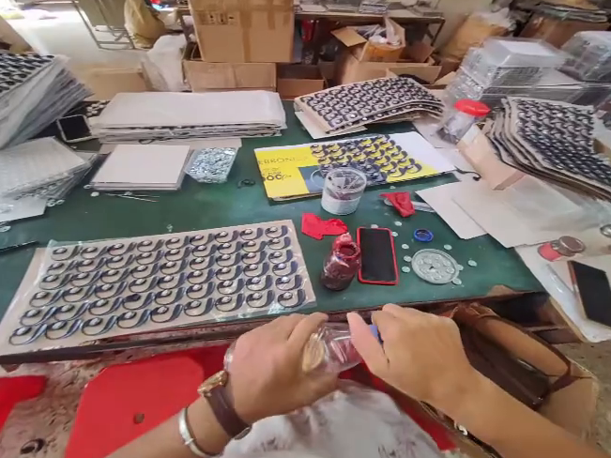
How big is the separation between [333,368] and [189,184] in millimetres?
658

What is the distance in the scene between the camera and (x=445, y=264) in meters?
0.68

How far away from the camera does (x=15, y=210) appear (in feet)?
2.36

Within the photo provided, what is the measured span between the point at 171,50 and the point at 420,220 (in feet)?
7.77

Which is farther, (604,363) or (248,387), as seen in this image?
(604,363)

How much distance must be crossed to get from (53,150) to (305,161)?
0.68 m

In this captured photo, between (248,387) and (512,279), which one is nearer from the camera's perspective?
(248,387)

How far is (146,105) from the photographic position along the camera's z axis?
87.9 centimetres

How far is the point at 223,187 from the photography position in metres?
0.80

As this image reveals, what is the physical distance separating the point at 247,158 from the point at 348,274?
0.55m

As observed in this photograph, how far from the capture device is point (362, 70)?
76.84 inches

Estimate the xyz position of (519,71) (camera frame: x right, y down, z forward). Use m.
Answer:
(0.733, -0.709, 0.872)

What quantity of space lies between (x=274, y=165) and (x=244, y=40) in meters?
1.51

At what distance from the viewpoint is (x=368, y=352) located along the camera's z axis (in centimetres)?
30.2

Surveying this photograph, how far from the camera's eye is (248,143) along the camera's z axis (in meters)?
0.89

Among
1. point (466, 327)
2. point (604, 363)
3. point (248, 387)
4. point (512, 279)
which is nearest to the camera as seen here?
point (248, 387)

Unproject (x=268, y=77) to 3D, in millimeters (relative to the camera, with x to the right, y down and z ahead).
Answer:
(-273, -1463, 1890)

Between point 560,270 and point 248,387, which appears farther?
point 560,270

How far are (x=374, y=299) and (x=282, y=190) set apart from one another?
399mm

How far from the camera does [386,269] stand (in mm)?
664

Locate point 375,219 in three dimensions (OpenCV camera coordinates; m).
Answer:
(0.181, -0.039, 0.758)

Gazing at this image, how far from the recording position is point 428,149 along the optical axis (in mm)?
893

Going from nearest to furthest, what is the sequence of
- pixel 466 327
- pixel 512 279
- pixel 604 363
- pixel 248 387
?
pixel 248 387
pixel 512 279
pixel 466 327
pixel 604 363
